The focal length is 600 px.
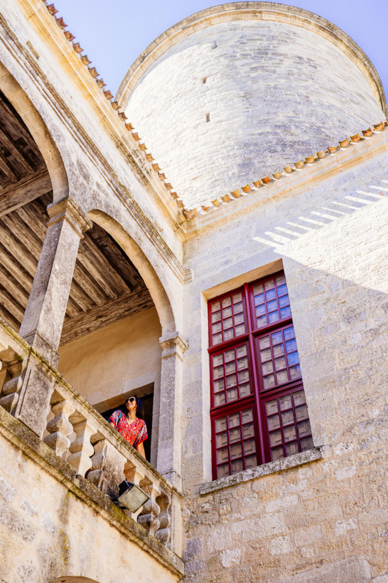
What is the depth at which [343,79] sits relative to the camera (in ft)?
48.2

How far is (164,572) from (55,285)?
2.62m

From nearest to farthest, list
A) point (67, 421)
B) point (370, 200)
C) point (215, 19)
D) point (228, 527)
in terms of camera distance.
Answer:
1. point (67, 421)
2. point (228, 527)
3. point (370, 200)
4. point (215, 19)

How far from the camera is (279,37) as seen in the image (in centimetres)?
1503

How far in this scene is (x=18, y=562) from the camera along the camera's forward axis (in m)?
3.61

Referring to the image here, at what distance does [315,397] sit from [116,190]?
3.29 meters

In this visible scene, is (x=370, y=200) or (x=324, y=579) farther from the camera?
(x=370, y=200)

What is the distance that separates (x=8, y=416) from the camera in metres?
3.86

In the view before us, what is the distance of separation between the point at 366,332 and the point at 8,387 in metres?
3.54

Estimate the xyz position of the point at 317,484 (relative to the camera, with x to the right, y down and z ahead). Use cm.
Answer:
(108, 168, 523)

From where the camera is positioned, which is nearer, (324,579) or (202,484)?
(324,579)

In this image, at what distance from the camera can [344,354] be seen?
598 centimetres

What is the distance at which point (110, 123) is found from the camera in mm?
7344

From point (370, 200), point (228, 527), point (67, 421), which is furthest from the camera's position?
point (370, 200)

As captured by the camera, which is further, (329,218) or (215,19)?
(215,19)

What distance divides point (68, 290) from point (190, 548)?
8.52ft

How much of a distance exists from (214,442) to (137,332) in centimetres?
244

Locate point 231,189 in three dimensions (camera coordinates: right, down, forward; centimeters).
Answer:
(64, -177, 1042)

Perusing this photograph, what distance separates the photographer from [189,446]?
623 cm

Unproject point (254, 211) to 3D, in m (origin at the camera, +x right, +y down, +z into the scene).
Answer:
(0.83, -1.10, 8.25)

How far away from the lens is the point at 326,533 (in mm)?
4902

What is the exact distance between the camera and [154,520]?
5.34 meters

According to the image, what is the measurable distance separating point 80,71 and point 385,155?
3899 mm
